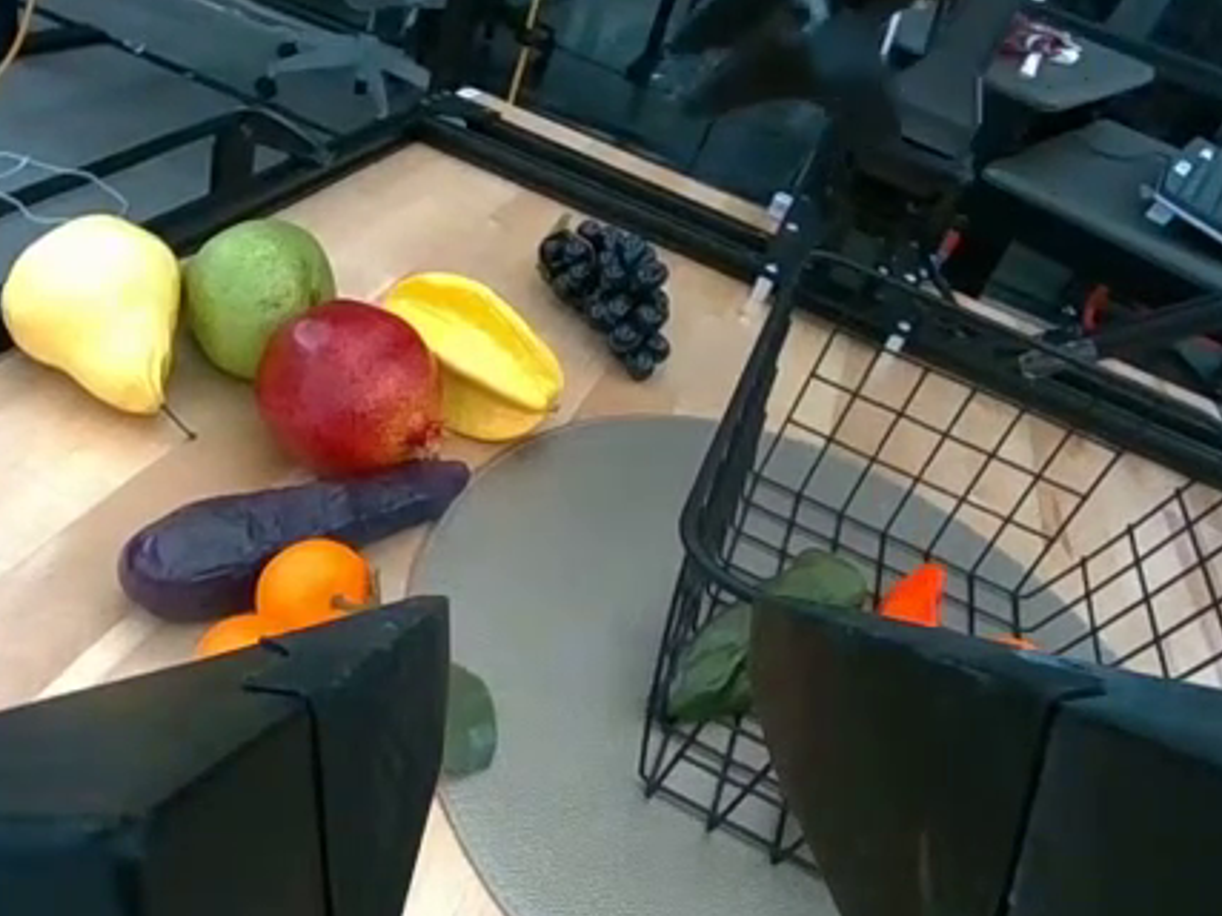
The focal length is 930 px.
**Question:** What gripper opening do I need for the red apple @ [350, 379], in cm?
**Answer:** 8.6 centimetres

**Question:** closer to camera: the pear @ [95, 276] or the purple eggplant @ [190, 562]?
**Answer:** The purple eggplant

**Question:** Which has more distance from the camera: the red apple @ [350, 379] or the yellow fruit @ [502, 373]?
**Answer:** The yellow fruit

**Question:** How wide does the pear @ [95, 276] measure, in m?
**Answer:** 0.080 metres

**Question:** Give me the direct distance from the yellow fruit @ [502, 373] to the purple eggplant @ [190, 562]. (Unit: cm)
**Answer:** 19.8 centimetres

